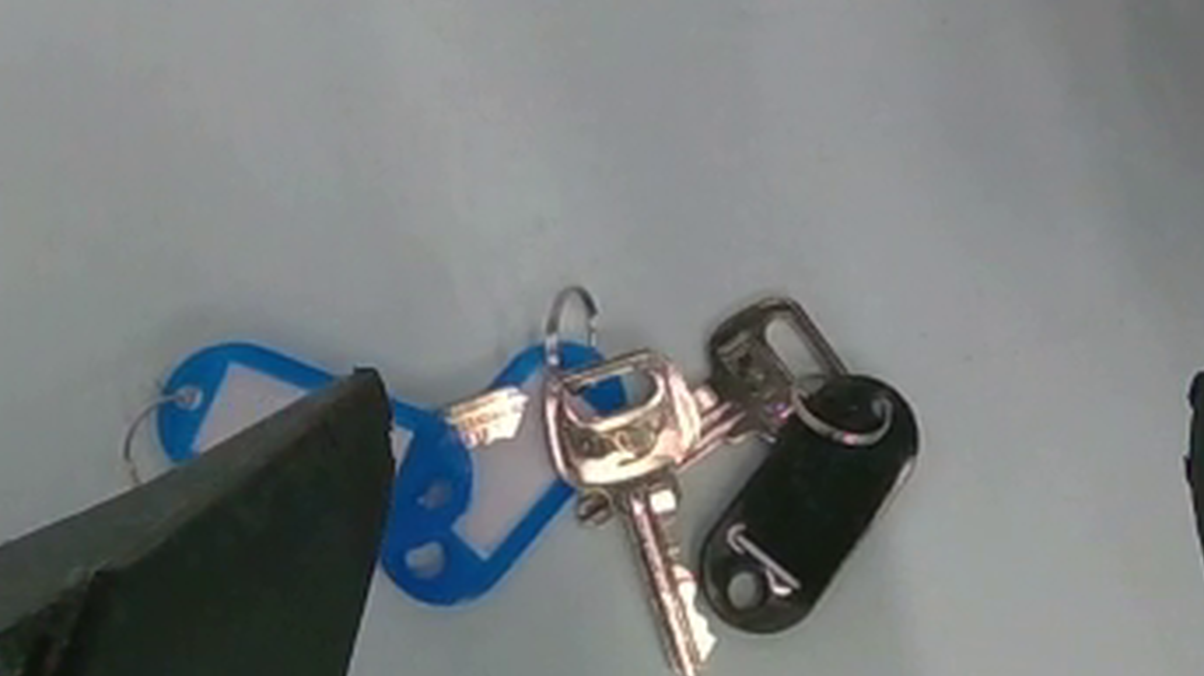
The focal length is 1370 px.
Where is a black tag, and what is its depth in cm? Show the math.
Pixel: (831, 478)
Edge pixels: (722, 622), (890, 390)
Size in the image = sqrt((890 - 722)^2 + (622 - 390)^2) = 286 px
Real size ≈ 4.9 cm
Depth = focal length * real size / size in the image = 1370 * 4.9 / 286 = 23.5 cm
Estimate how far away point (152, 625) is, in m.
0.096
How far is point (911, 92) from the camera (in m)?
0.263
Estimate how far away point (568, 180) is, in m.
0.238
